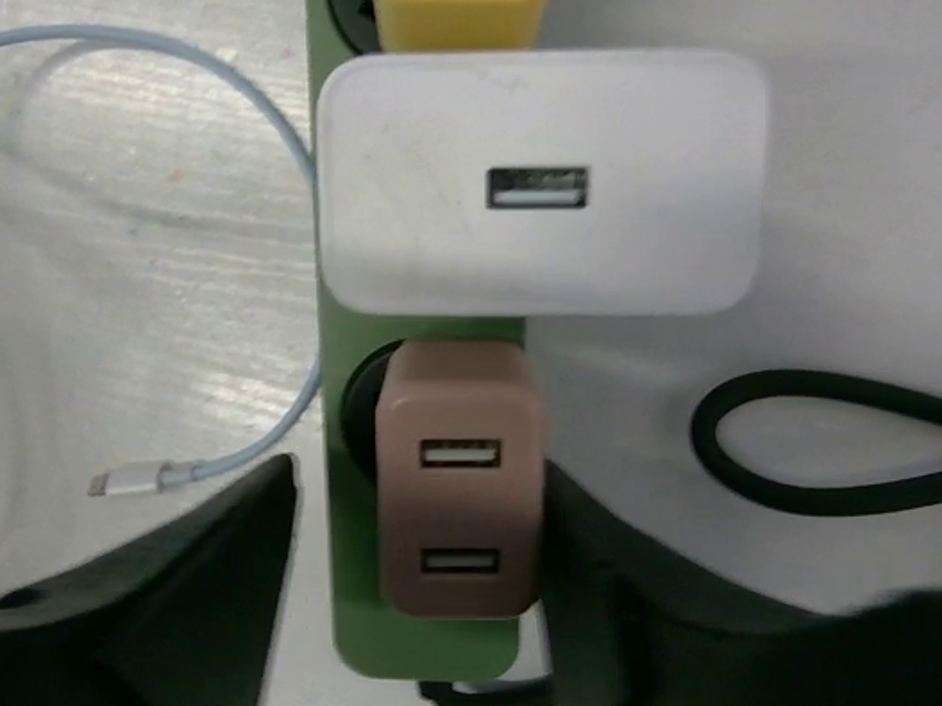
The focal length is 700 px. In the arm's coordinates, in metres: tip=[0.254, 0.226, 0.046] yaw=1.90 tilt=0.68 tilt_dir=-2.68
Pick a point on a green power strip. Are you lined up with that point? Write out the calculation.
Green power strip: at (381, 642)
Going straight down, the gripper lands at: (408, 474)
Error right in the image ≈ -0.008 m
Error up in the image ≈ -0.046 m
Image right, in the arm's axes = (cos(yaw), sin(yaw)) = (cos(1.90), sin(1.90)) = (-0.323, 0.946)
Image up, in the arm's axes = (-sin(yaw), cos(yaw)) = (-0.946, -0.323)
Move = error right × image right + error up × image up = -0.008 × (-0.323, 0.946) + (-0.046) × (-0.946, -0.323) = (0.046, 0.007) m
Target = tip + move = (0.254, 0.226) + (0.046, 0.007) = (0.300, 0.233) m
Length of the move = √(0.046² + 0.007²) = 0.047 m
Lined up (within 0.02 m)? 0.047 ≥ 0.02, so no
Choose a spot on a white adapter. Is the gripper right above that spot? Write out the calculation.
White adapter: at (497, 184)
Going straight down, the gripper lands at: (408, 474)
Error right in the image ≈ 0.019 m
Error up in the image ≈ 0.055 m
Image right, in the arm's axes = (cos(yaw), sin(yaw)) = (cos(1.90), sin(1.90)) = (-0.323, 0.946)
Image up, in the arm's axes = (-sin(yaw), cos(yaw)) = (-0.946, -0.323)
Move = error right × image right + error up × image up = 0.019 × (-0.323, 0.946) + 0.055 × (-0.946, -0.323) = (-0.058, 0.000) m
Target = tip + move = (0.254, 0.226) + (-0.058, 0.000) = (0.196, 0.226) m
Length of the move = √((-0.058)² + 0.000²) = 0.058 m
Lined up (within 0.02 m)? 0.058 ≥ 0.02, so no
